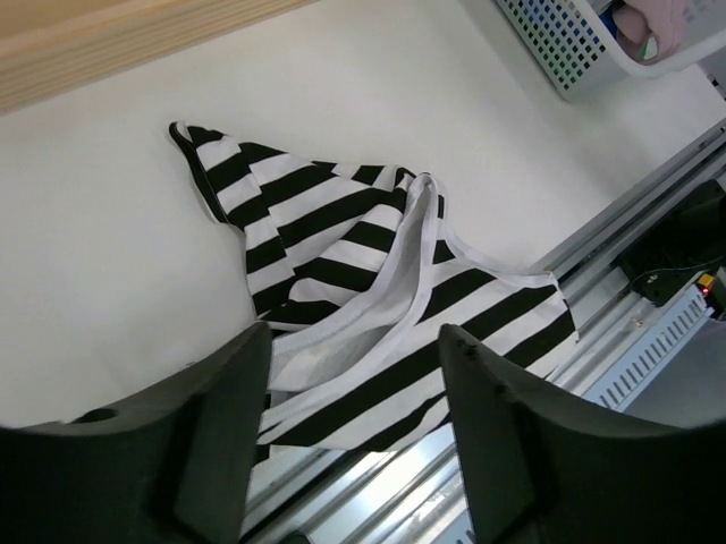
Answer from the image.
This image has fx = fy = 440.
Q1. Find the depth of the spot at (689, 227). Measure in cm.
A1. 47.6 cm

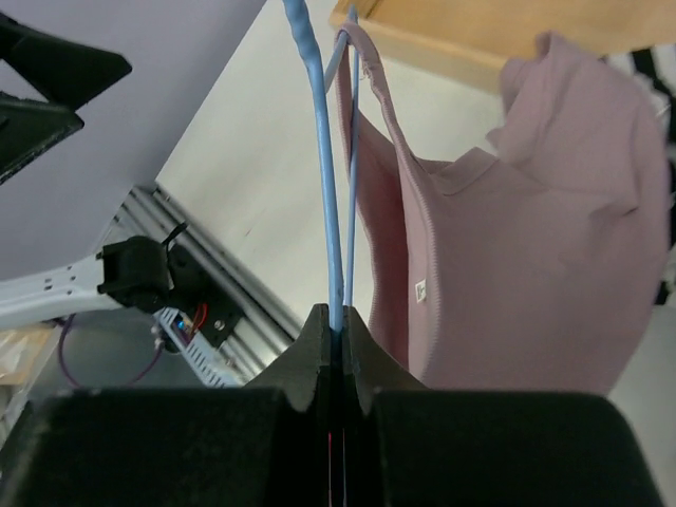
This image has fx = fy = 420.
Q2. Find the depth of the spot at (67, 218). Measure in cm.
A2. 74.6 cm

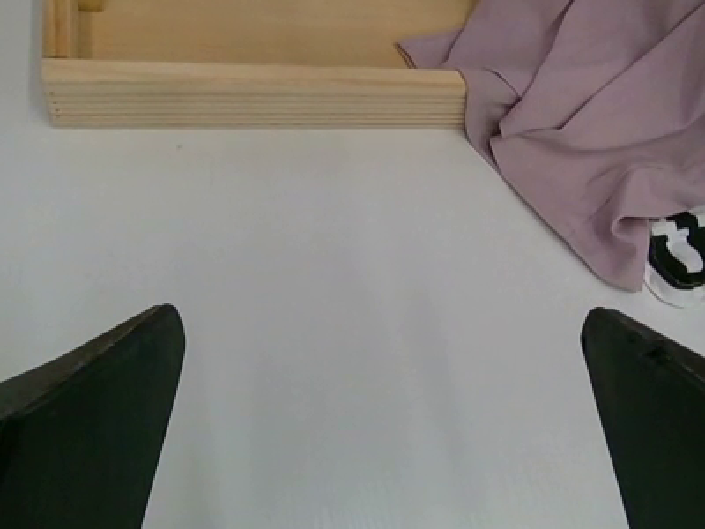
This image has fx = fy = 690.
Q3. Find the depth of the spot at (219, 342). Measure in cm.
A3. 42.0 cm

